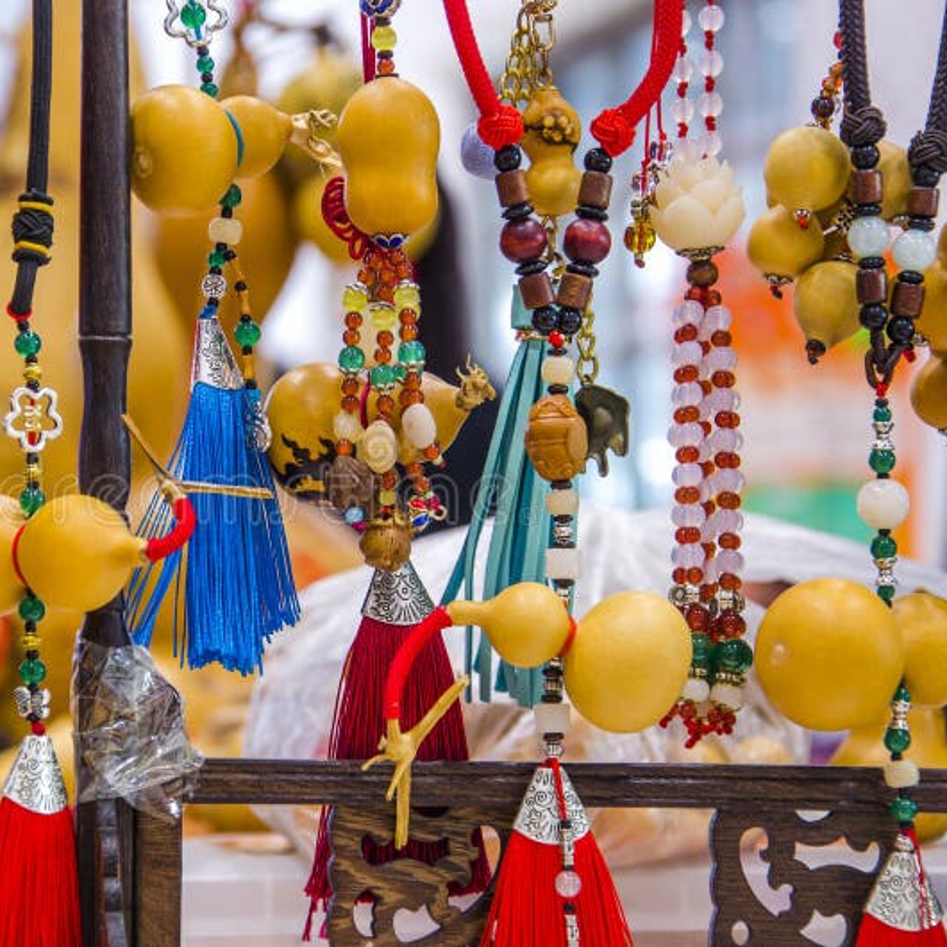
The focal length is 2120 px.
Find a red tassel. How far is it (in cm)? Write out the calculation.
Position in the image: (367, 738)
Edges: (324, 935), (402, 628)
Span in the image = √((402 - 324)² + (935 - 628)²) = 317 px
Real span ≈ 9.8 cm
Depth = focal length × real span / span in the image = 2120 × 9.8 / 317 = 65.5 cm
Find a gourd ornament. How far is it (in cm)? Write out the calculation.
Position in the image: (322, 413)
Edges: (272, 438), (494, 392)
Span in the image = √((494 - 272)² + (438 - 392)²) = 227 px
Real span ≈ 7.0 cm
Depth = focal length × real span / span in the image = 2120 × 7.0 / 227 = 65.4 cm
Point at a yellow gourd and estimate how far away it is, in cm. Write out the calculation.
Position in the image: (390, 158)
Edges: (386, 77), (392, 233)
Span in the image = √((392 - 386)² + (233 - 77)²) = 156 px
Real span ≈ 4.6 cm
Depth = focal length × real span / span in the image = 2120 × 4.6 / 156 = 62.5 cm
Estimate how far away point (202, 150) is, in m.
0.631
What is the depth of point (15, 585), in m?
0.612
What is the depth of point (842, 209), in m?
0.650
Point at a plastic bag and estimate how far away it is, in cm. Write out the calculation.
Position in the image: (131, 733)
Edges: (100, 645), (161, 817)
Span in the image = √((161 - 100)² + (817 - 645)²) = 182 px
Real span ≈ 5.4 cm
Depth = focal length × real span / span in the image = 2120 × 5.4 / 182 = 62.9 cm
